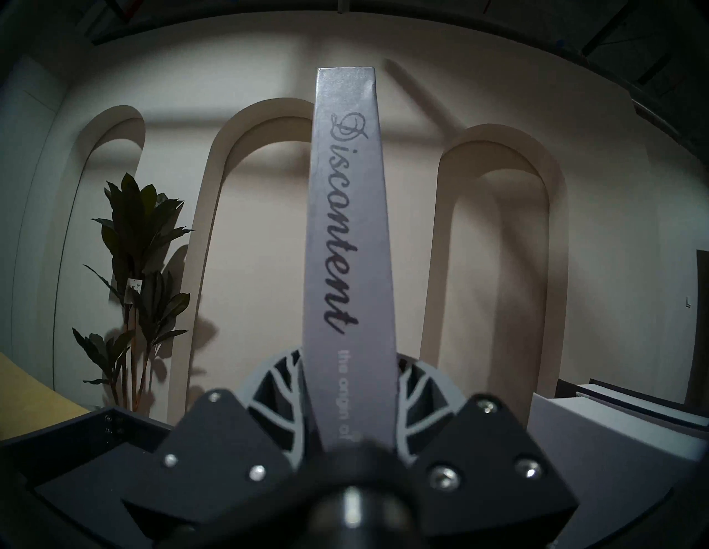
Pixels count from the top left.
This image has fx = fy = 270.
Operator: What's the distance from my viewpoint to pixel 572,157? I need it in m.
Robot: Approx. 1.403 m.
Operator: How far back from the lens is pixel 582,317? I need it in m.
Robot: Approx. 1.309 m.
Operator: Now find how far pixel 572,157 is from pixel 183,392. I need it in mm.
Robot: Approx. 2715 mm.
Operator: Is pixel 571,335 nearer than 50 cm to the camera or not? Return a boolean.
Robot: False
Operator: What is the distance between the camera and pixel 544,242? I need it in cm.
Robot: Approx. 154.9 cm.
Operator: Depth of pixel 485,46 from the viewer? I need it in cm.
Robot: Approx. 149.0 cm.
